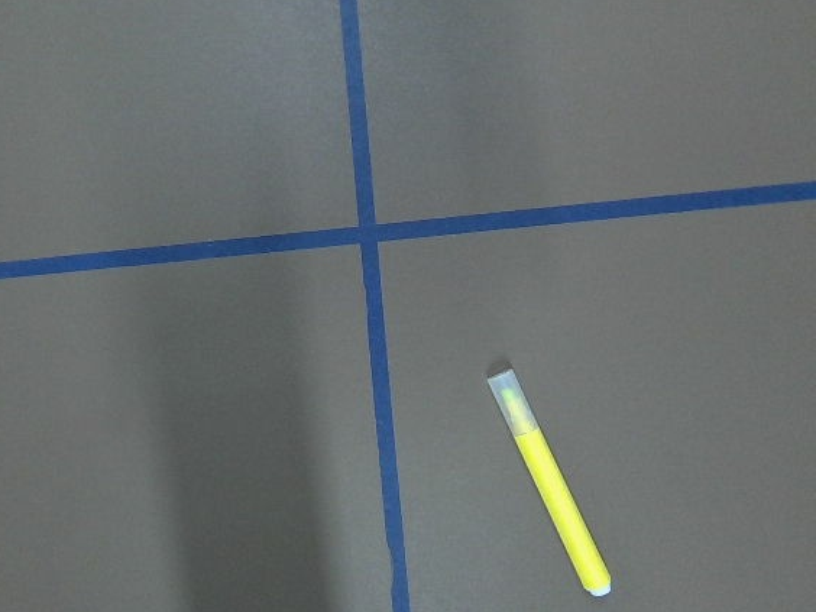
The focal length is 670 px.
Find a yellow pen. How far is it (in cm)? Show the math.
Position in the image: (579, 544)
Endpoints: (498, 373), (603, 594)
Apparent size = sqrt((603 - 498)^2 + (594 - 373)^2) = 245 px
Physical size ≈ 13.5 cm
Distance = focal length * physical size / apparent size = 670 * 13.5 / 245 = 36.9 cm
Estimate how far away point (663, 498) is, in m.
0.379
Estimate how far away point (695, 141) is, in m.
0.376
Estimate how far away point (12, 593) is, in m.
0.405
